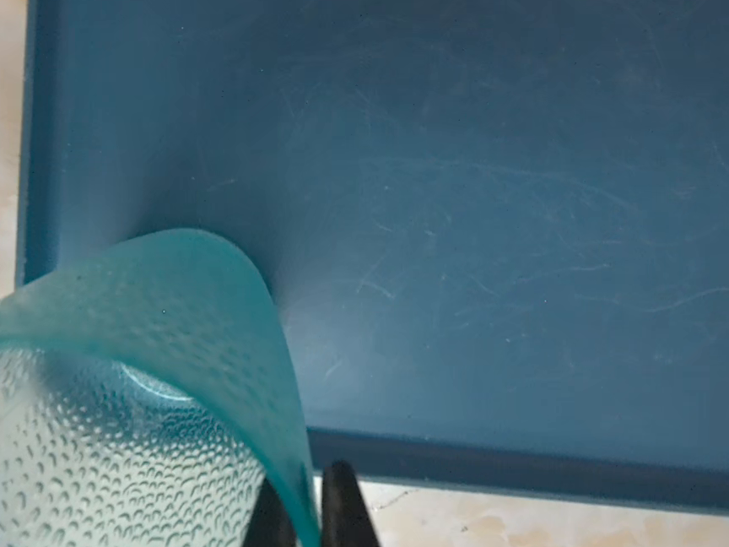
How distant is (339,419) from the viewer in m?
0.210

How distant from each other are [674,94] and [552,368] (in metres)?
0.097

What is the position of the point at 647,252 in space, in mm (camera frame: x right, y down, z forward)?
(97, -8, 207)

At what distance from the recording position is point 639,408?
22.4cm

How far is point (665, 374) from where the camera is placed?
0.726 ft

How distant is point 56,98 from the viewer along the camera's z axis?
0.167 m

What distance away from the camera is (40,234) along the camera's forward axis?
0.580ft

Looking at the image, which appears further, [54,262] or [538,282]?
[538,282]

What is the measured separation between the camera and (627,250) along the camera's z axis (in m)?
0.206

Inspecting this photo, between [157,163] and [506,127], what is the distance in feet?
0.380

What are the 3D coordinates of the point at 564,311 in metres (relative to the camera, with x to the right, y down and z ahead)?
(0.069, 0.011, 0.210)

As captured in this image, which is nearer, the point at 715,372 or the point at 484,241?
the point at 484,241

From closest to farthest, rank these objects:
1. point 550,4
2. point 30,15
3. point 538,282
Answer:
point 30,15
point 550,4
point 538,282

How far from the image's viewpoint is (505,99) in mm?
186

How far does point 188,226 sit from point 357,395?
8.1 centimetres

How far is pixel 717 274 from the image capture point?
0.699ft

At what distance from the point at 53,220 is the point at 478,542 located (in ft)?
0.619

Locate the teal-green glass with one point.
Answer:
(48, 480)

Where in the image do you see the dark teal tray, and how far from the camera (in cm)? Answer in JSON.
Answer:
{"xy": [616, 84], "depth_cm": 19.0}
